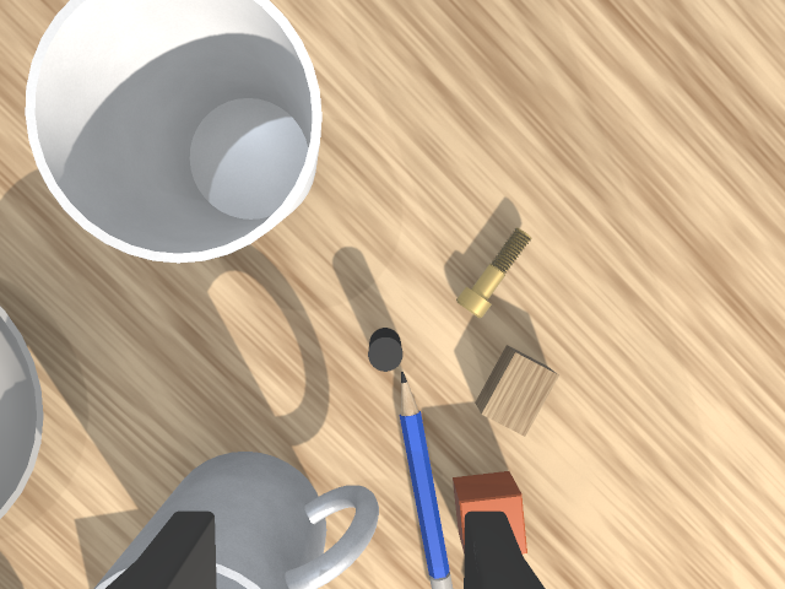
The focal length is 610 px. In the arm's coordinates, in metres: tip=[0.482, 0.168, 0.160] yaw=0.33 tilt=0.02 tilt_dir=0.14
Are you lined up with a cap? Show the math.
Cap: pixel (385, 350)
Going straight down, the gripper lands at: (367, 355)
Gap right in the image ≈ 0.009 m
Gap up in the image ≈ 0.008 m
Image right, in the arm's axes = (cos(yaw), sin(yaw)) = (cos(0.33), sin(0.33)) = (0.946, 0.324)
Image up, in the arm's axes = (-sin(yaw), cos(yaw)) = (-0.324, 0.946)
Move = gap right · image right + gap up · image up = 0.009 · (0.946, 0.324) + 0.008 · (-0.324, 0.946) = (0.006, 0.010) m
New position = tip + move = (0.482, 0.168) + (0.006, 0.010) = (0.488, 0.178) m
Length of the move = √(0.006² + 0.010²) = 0.012 m
Lined up (within 0.02 m)? 0.012 < 0.02, so yes
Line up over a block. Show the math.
Block: pixel (515, 390)
Going straight down, the gripper lands at: (367, 355)
Gap right in the image ≈ 0.071 m
Gap up in the image ≈ -0.013 m
Image right, in the arm's axes = (cos(yaw), sin(yaw)) = (cos(0.33), sin(0.33)) = (0.946, 0.324)
Image up, in the arm's axes = (-sin(yaw), cos(yaw)) = (-0.324, 0.946)
Move = gap right · image right + gap up · image up = 0.071 · (0.946, 0.324) + (-0.013) · (-0.324, 0.946) = (0.071, 0.011) m
New position = tip + move = (0.482, 0.168) + (0.071, 0.011) = (0.553, 0.179) m
Length of the move = √(0.071² + 0.011²) = 0.072 m
Lined up before moving (within 0.02 m)? 0.072 ≥ 0.02, so no
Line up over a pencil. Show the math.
Pencil: pixel (423, 490)
Going straight down, the gripper lands at: (367, 355)
Gap right in the image ≈ 0.028 m
Gap up in the image ≈ -0.067 m
Image right, in the arm's axes = (cos(yaw), sin(yaw)) = (cos(0.33), sin(0.33)) = (0.946, 0.324)
Image up, in the arm's axes = (-sin(yaw), cos(yaw)) = (-0.324, 0.946)
Move = gap right · image right + gap up · image up = 0.028 · (0.946, 0.324) + (-0.067) · (-0.324, 0.946) = (0.048, -0.054) m
New position = tip + move = (0.482, 0.168) + (0.048, -0.054) = (0.530, 0.114) m
Length of the move = √(0.048² + (-0.054)²) = 0.072 m
Lined up before moving (within 0.02 m)? 0.072 ≥ 0.02, so no
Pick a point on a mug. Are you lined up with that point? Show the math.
Mug: pixel (264, 523)
Going straight down, the gripper lands at: (367, 355)
Gap right in the image ≈ -0.040 m
Gap up in the image ≈ -0.056 m
Image right, in the arm's axes = (cos(yaw), sin(yaw)) = (cos(0.33), sin(0.33)) = (0.946, 0.324)
Image up, in the arm's axes = (-sin(yaw), cos(yaw)) = (-0.324, 0.946)
Move = gap right · image right + gap up · image up = -0.040 · (0.946, 0.324) + (-0.056) · (-0.324, 0.946) = (-0.020, -0.066) m
New position = tip + move = (0.482, 0.168) + (-0.020, -0.066) = (0.462, 0.102) m
Length of the move = √((-0.020)² + (-0.066)²) = 0.069 m
Lined up (within 0.02 m)? 0.069 ≥ 0.02, so no
